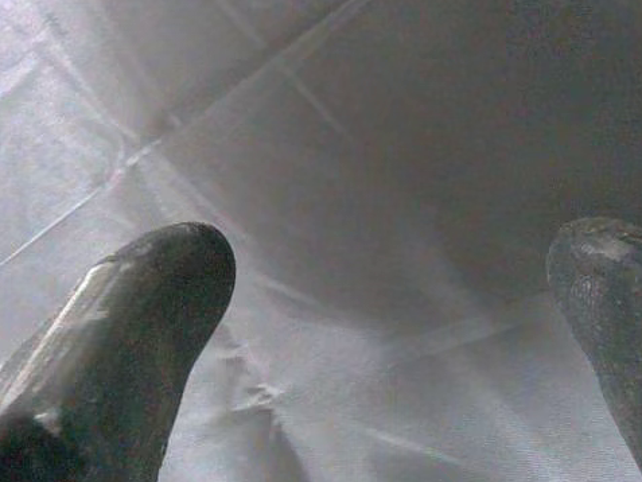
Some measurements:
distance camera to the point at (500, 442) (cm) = 12.8
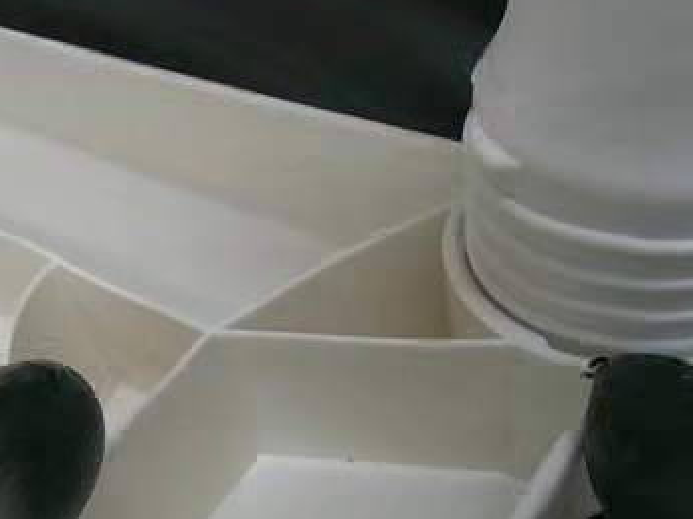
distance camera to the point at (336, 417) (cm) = 14.1
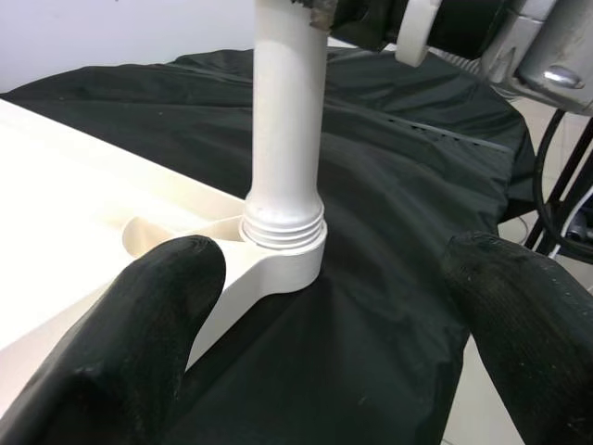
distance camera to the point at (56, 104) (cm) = 43.4
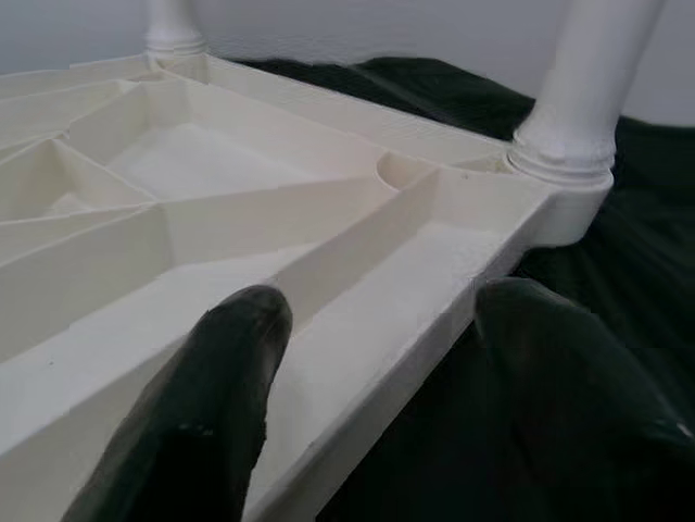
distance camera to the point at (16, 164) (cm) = 20.6
